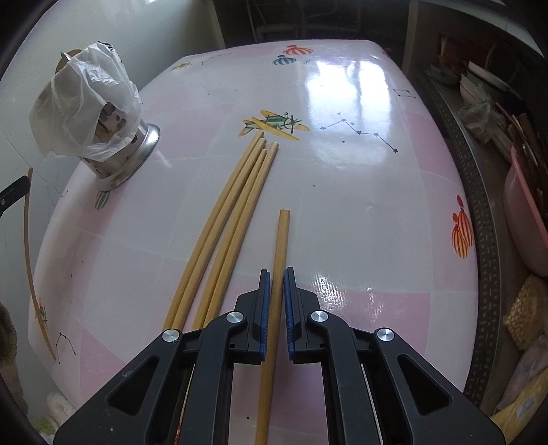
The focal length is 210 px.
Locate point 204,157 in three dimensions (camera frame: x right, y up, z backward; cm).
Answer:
(-7.4, 6.6, -18.8)

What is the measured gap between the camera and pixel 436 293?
107 mm

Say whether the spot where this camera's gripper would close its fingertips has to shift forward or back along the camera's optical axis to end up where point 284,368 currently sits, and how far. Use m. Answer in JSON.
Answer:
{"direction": "back", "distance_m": 0.027}

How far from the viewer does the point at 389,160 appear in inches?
6.25

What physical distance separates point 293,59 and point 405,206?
12.46 inches

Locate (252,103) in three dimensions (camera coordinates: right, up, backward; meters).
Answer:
(-0.034, 0.146, -0.221)

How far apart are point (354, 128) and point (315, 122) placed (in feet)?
0.128

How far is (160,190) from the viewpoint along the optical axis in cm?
17.7

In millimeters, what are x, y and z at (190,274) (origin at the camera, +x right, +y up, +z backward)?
(-63, -34, -134)

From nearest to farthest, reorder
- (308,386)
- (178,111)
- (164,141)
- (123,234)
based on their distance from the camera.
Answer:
(308,386) < (123,234) < (164,141) < (178,111)

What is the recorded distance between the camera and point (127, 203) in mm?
179

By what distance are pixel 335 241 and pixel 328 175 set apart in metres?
0.055

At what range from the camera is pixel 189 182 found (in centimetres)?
17.5

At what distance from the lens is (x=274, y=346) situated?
0.108 metres

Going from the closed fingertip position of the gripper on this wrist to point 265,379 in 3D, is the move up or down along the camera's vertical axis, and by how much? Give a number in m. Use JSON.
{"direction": "down", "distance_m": 0.053}

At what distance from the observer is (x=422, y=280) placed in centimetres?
11.3

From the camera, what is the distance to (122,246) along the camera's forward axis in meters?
0.156

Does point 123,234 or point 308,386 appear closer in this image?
point 308,386

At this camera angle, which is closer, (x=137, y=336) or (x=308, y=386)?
(x=308, y=386)

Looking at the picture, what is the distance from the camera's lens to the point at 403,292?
11.2 cm

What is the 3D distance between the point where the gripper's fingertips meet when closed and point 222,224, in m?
0.061

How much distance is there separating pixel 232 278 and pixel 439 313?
0.463 feet

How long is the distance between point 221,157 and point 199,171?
2.4 centimetres

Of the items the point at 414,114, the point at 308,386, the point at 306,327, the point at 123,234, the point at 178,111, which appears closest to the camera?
the point at 306,327

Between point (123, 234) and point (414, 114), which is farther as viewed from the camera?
point (414, 114)

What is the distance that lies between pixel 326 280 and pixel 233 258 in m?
0.061

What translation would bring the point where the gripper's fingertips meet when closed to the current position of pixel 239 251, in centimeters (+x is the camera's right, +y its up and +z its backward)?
(-2.9, 1.9, -1.1)
